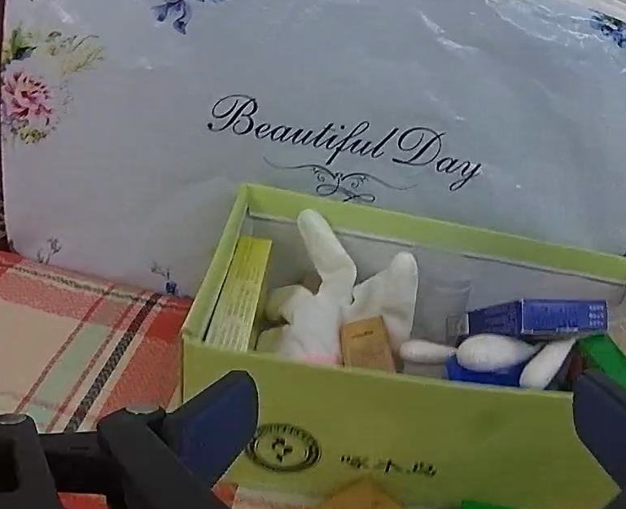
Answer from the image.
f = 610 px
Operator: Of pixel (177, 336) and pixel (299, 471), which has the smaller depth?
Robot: pixel (299, 471)
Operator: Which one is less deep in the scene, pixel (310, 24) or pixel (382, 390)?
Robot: pixel (382, 390)
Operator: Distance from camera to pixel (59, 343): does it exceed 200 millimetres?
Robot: yes
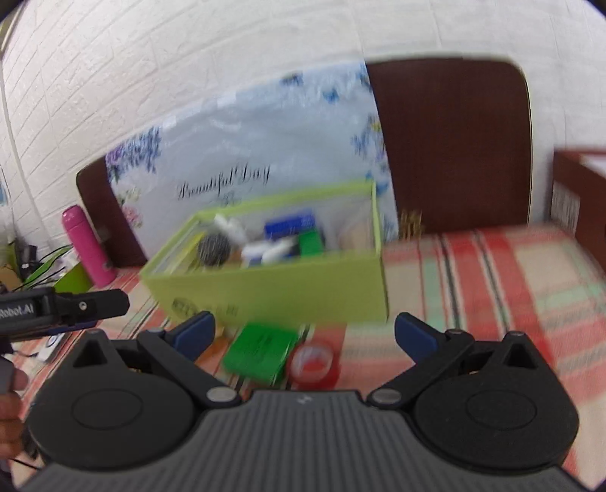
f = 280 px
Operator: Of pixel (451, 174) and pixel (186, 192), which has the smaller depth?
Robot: pixel (451, 174)
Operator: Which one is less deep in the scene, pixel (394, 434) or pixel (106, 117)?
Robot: pixel (394, 434)
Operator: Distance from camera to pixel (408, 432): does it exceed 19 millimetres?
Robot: yes
